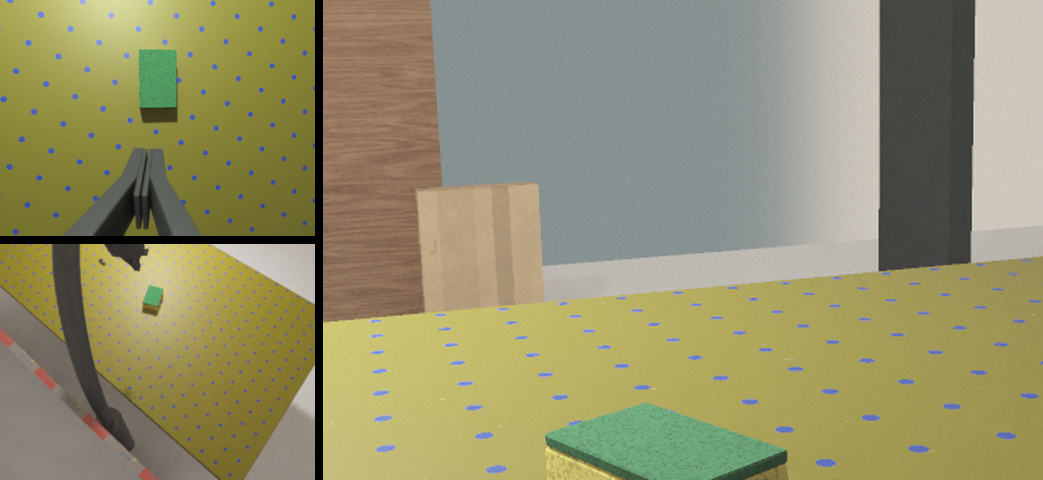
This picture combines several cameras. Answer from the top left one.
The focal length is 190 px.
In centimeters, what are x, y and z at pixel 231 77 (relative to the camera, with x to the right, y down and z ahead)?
(14.6, -8.0, 36.9)

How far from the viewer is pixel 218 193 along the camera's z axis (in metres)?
0.378

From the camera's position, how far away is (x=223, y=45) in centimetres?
36.4

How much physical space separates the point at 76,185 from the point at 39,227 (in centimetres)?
10.2

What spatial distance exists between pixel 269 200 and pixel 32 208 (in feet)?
1.511

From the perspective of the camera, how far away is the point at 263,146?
0.384m

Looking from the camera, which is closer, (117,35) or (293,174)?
(117,35)

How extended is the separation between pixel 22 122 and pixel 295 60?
0.535 meters

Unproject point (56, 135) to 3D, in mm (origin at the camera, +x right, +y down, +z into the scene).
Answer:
(-183, 31, 339)

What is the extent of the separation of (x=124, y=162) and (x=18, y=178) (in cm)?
18.7

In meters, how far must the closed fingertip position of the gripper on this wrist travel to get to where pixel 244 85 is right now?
0.325

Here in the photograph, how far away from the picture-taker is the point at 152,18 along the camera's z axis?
0.347 meters

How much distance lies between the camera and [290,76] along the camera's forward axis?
38.3 centimetres

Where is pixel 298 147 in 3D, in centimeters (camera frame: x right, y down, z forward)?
(29.5, 6.1, 39.3)

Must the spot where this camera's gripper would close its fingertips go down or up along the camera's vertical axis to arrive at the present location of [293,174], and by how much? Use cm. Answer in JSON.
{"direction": "down", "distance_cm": 9.1}

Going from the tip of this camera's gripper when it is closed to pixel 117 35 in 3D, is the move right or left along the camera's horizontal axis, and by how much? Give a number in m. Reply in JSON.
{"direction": "left", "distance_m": 0.068}

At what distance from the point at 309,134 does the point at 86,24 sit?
49.1cm

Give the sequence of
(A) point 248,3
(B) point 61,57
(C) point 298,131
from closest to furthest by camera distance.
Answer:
1. (B) point 61,57
2. (A) point 248,3
3. (C) point 298,131

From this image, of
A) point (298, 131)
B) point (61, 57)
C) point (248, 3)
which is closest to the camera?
point (61, 57)

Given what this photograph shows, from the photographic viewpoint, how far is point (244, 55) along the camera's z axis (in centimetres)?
37.0

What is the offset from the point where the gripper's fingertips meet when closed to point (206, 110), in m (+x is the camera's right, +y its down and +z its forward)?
(0.102, -0.043, 0.251)

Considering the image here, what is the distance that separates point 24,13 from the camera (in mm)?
323

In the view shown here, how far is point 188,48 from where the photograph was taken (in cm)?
35.7

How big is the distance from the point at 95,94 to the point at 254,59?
315 millimetres

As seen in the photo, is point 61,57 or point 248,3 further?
point 248,3

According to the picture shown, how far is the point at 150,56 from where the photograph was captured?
1.049 feet

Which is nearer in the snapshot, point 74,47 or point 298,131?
point 74,47
